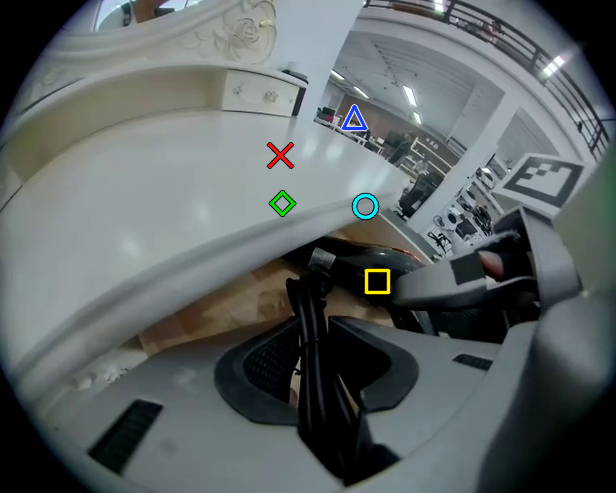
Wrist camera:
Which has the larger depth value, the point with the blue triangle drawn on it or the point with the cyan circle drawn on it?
The point with the blue triangle drawn on it.

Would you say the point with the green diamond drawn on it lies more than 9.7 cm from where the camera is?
No.

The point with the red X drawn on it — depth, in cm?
About 10.0 cm.

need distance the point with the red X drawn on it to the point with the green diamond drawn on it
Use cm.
About 6.3 cm.

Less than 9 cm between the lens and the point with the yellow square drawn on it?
No.

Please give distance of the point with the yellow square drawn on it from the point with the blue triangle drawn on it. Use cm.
About 571.9 cm.

